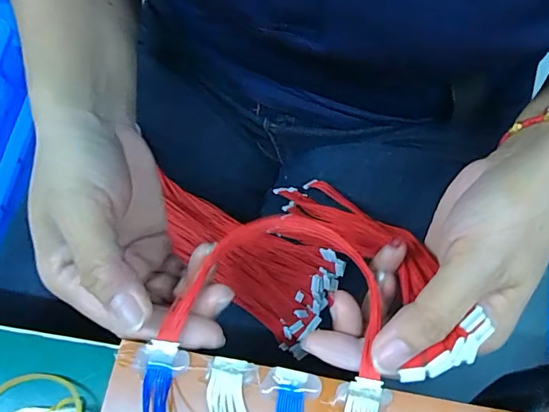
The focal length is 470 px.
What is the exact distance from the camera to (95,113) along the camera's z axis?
274mm

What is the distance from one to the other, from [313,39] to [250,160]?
194 mm

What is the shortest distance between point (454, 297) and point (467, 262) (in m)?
0.016

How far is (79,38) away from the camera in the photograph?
30.5 cm

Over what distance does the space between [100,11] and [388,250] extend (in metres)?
0.243

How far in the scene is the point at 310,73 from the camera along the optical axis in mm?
338

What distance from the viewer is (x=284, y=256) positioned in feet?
1.141

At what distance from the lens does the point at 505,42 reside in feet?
0.787

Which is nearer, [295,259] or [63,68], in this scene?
[63,68]

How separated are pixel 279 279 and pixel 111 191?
0.144 metres

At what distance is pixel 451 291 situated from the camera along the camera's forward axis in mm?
191

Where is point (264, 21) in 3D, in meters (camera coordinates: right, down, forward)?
(-0.004, -0.101, 0.272)

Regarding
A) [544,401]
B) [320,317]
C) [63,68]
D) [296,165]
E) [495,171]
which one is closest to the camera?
[544,401]

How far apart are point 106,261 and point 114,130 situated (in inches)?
3.62

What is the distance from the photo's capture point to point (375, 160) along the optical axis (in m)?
0.372

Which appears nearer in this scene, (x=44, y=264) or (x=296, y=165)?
(x=44, y=264)

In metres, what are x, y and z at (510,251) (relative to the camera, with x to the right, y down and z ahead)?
(0.101, 0.019, 0.190)

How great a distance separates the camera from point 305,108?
0.381m

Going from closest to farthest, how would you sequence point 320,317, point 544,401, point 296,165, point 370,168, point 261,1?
point 544,401 < point 261,1 < point 320,317 < point 370,168 < point 296,165

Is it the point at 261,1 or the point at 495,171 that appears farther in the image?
the point at 261,1

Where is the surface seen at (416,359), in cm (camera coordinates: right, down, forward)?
(6.5, 7.0, 20.1)

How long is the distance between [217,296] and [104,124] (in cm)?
11.7

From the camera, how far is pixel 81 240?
21.6 cm
